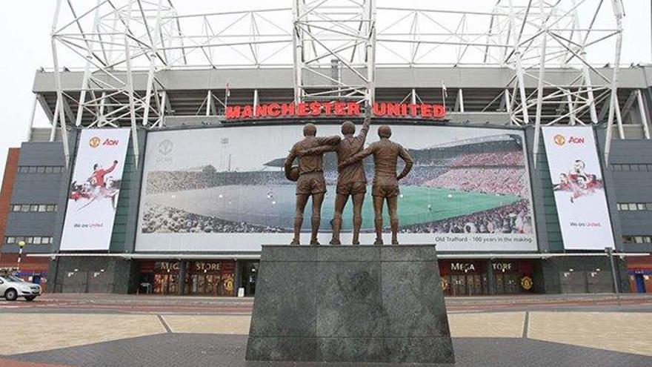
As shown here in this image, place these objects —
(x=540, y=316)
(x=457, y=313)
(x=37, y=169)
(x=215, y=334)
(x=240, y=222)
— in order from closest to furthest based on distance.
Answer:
(x=215, y=334) → (x=540, y=316) → (x=457, y=313) → (x=240, y=222) → (x=37, y=169)

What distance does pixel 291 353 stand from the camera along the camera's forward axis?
844 cm

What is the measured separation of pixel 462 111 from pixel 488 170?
10.9m

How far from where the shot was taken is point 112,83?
172 feet

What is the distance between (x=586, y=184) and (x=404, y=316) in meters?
38.2

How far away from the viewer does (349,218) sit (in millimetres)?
38094

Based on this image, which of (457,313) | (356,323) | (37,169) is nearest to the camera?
(356,323)

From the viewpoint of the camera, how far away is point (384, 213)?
37375 mm

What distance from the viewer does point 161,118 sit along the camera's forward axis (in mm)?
46625

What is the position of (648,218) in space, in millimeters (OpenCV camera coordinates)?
(31865, 3439, 42188)

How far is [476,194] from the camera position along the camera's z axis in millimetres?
39219

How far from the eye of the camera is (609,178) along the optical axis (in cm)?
4000

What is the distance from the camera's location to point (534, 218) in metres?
39.1

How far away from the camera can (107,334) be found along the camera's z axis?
1227cm

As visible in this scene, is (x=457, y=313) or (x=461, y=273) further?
(x=461, y=273)

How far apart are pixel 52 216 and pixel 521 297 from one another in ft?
149

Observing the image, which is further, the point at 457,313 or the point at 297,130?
the point at 297,130

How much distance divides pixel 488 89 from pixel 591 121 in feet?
37.4

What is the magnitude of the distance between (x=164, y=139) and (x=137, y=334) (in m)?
32.8

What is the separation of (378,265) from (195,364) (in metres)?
4.05

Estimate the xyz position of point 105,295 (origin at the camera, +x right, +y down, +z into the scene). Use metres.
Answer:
(-18.48, 9.38, 35.81)

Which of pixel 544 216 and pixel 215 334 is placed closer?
pixel 215 334

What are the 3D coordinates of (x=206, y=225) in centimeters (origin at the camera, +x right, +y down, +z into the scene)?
(-1094, 386, 3906)
